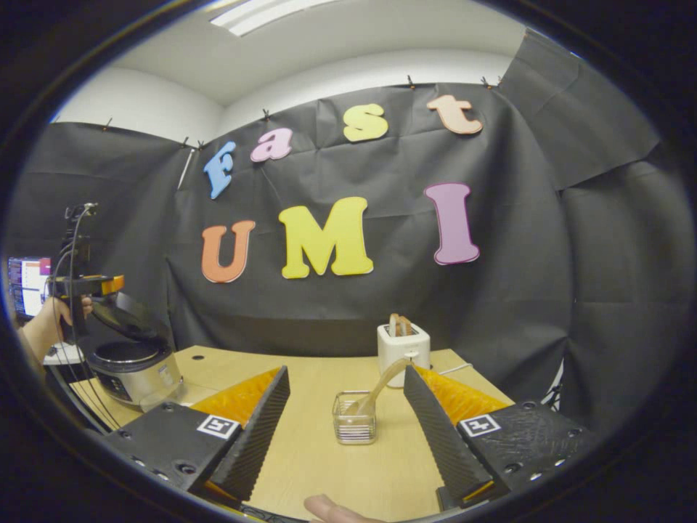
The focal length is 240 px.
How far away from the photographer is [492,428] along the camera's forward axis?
55 millimetres

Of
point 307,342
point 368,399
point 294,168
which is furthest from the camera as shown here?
point 294,168

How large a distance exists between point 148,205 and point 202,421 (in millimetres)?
1567

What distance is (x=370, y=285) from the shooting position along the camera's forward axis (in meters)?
0.81

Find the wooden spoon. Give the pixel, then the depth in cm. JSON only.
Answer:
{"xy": [378, 388], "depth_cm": 35.2}

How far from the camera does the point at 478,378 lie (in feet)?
1.66

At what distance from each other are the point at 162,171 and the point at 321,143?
111.3 cm

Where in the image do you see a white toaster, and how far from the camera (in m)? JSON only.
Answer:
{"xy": [402, 347], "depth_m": 0.537}

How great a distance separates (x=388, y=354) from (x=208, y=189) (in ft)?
4.23

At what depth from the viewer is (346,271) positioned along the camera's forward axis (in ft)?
2.74

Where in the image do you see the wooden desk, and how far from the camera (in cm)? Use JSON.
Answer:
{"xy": [316, 450], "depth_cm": 28.4}

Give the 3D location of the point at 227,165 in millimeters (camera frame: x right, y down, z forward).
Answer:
(-661, -629, 1112)

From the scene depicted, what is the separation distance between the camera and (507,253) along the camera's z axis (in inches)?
27.40

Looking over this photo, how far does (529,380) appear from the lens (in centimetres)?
55.9

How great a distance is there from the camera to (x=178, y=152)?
48.03 inches

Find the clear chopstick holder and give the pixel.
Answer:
(354,418)

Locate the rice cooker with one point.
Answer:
[135, 370]

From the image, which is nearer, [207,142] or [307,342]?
[307,342]

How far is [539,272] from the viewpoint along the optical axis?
0.64 meters

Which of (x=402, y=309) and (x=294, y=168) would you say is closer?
(x=402, y=309)

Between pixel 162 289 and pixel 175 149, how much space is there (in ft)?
3.74

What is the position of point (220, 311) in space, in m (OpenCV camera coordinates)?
(-0.583, 0.247, 0.950)
